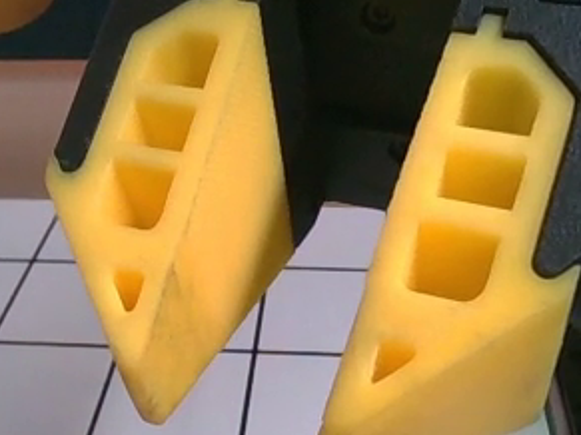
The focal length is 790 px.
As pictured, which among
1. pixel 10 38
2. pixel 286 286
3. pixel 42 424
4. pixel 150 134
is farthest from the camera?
pixel 10 38

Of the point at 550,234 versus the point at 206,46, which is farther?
the point at 206,46

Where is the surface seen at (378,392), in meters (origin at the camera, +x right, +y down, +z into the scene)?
(0.011, 0.022, 0.097)

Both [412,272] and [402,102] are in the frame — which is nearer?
[412,272]

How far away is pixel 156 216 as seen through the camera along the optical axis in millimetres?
123

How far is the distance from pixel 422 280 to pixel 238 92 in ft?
0.133

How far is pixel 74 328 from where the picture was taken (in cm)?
59.4

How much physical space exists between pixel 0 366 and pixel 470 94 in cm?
51.9

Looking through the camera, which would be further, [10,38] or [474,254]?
[10,38]

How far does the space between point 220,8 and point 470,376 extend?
69mm

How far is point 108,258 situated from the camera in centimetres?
11.1

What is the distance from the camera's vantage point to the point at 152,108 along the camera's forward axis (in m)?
0.123

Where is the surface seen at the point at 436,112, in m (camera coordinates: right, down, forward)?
(0.020, -0.014, 0.111)

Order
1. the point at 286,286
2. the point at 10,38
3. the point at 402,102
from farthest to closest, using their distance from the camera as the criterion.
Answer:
the point at 10,38
the point at 286,286
the point at 402,102

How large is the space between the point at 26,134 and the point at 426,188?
2.408ft

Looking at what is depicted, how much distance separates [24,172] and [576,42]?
29.87 inches

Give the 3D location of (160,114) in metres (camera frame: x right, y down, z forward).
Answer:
(-0.020, -0.016, 0.124)

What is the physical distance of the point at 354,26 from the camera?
14.8 cm

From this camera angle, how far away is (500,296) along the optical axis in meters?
0.099

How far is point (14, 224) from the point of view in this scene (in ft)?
2.338

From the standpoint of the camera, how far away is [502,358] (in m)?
0.101

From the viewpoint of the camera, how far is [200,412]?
52.2cm
